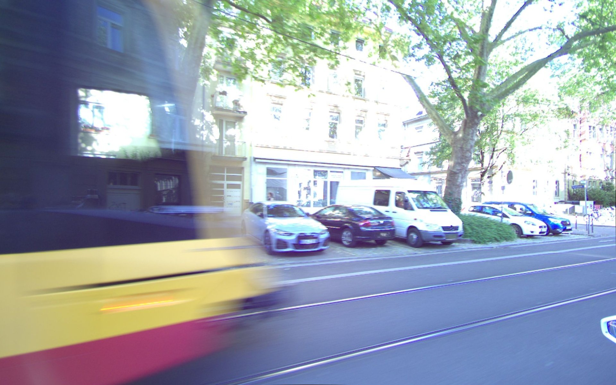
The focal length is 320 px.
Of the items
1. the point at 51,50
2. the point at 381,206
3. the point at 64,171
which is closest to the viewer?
the point at 51,50

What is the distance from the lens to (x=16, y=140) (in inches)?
59.8

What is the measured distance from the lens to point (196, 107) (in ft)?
6.63

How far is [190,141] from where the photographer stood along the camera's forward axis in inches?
78.4

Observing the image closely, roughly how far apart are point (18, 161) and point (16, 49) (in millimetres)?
519

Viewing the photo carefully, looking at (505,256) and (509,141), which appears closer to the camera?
(505,256)

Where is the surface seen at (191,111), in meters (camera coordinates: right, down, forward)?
(-0.77, -0.52, 2.03)

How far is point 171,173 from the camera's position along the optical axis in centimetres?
192

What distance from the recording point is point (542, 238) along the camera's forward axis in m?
14.0

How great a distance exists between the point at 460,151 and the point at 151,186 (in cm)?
1475

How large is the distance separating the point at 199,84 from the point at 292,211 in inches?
43.2

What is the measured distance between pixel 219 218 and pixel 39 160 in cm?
100

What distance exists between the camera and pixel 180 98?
196cm

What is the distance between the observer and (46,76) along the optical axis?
162cm

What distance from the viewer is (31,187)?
5.15 feet

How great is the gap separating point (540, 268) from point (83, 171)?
8463 mm

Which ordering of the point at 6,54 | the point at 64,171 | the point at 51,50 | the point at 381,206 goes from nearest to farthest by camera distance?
the point at 6,54 < the point at 51,50 < the point at 64,171 < the point at 381,206

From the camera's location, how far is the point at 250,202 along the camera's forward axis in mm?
2276

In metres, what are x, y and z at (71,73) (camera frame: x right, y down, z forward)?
(-1.25, -0.61, 1.66)

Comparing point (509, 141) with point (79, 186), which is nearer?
point (79, 186)

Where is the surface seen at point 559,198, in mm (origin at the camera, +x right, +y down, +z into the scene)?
(30398, 378, 38597)

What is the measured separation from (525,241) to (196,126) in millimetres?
14657

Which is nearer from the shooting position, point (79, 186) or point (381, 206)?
point (79, 186)
